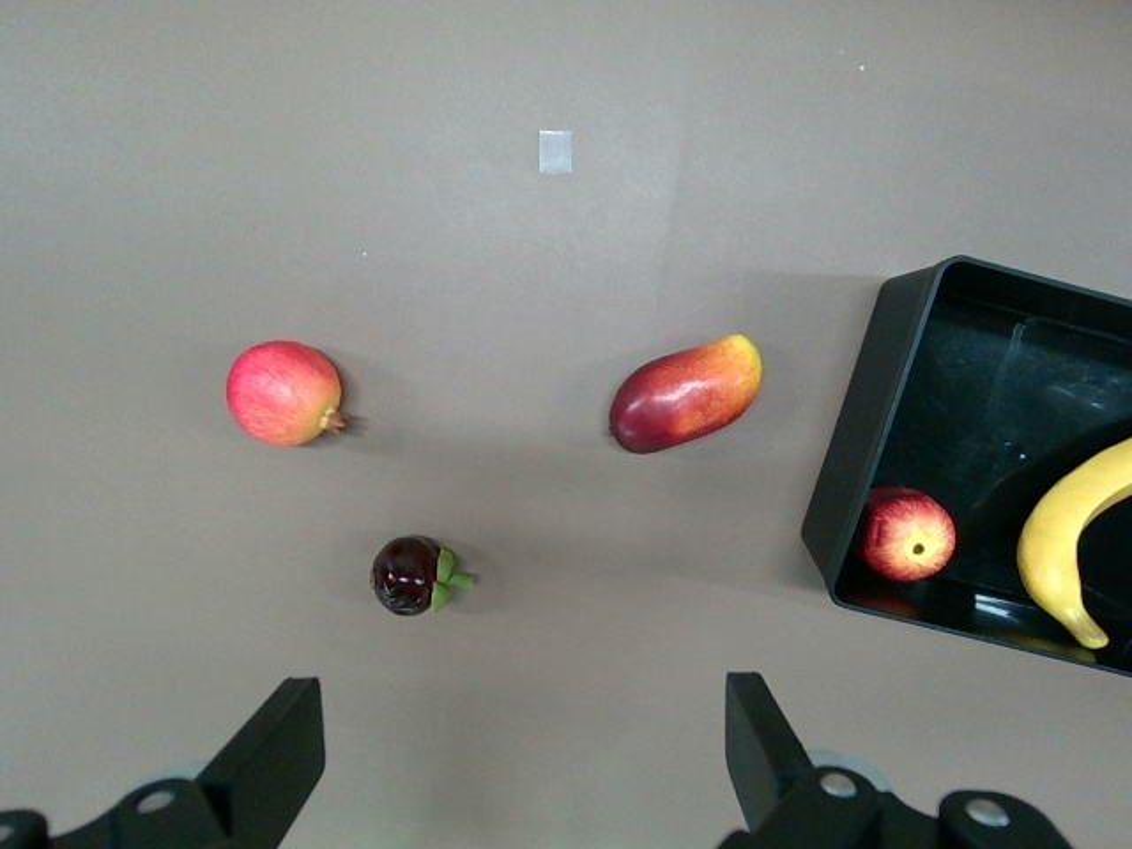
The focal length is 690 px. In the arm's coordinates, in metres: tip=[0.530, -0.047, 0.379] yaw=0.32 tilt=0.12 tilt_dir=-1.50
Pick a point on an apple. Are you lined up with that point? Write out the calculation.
Apple: at (906, 531)
Spot straight below the gripper: (572, 412)
Error right in the picture ≈ 0.241 m
Error up in the picture ≈ -0.080 m
Picture right, in the arm's axes = (cos(yaw), sin(yaw)) = (cos(0.32), sin(0.32)) = (0.949, 0.315)
Picture up, in the arm's axes = (-sin(yaw), cos(yaw)) = (-0.315, 0.949)
Move = error right · picture right + error up · picture up = 0.241 · (0.949, 0.315) + (-0.080) · (-0.315, 0.949) = (0.254, 0.000) m
New position = tip + move = (0.530, -0.047) + (0.254, 0.000) = (0.784, -0.047) m
Length of the move = √(0.254² + 0.000²) = 0.254 m
Lined up (within 0.02 m)? 0.254 ≥ 0.02, so no
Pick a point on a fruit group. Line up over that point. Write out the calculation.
Fruit group: at (690, 393)
Spot straight below the gripper: (572, 412)
Error right in the picture ≈ 0.084 m
Error up in the picture ≈ 0.023 m
Picture right, in the arm's axes = (cos(yaw), sin(yaw)) = (cos(0.32), sin(0.32)) = (0.949, 0.315)
Picture up, in the arm's axes = (-sin(yaw), cos(yaw)) = (-0.315, 0.949)
Move = error right · picture right + error up · picture up = 0.084 · (0.949, 0.315) + 0.023 · (-0.315, 0.949) = (0.072, 0.048) m
New position = tip + move = (0.530, -0.047) + (0.072, 0.048) = (0.602, 0.001) m
Length of the move = √(0.072² + 0.048²) = 0.087 m
Lined up to begin with (within 0.02 m)? 0.087 ≥ 0.02, so no
